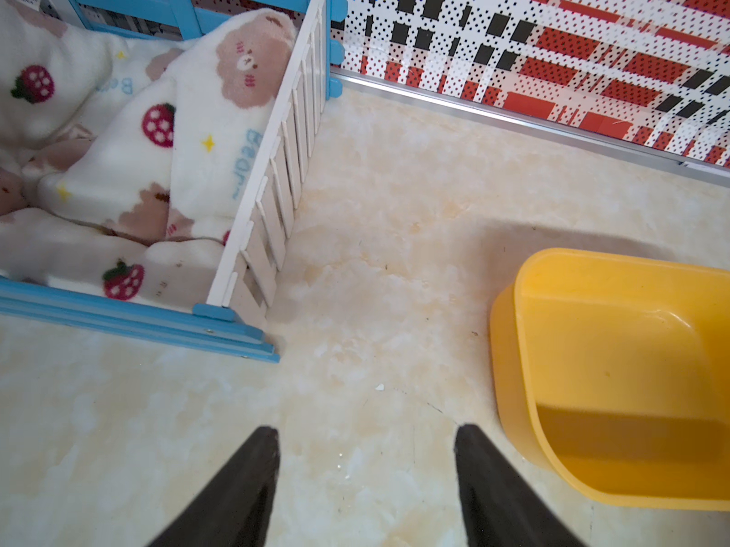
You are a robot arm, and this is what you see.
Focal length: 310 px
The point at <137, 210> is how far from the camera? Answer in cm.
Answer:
24.0 cm
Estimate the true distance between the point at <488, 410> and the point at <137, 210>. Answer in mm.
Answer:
323 mm
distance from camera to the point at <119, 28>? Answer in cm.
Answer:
32.8 cm
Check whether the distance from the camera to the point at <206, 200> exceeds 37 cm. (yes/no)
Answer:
no
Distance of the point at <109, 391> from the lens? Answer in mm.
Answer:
228 mm
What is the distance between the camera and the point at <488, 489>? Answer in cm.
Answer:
7.2 cm
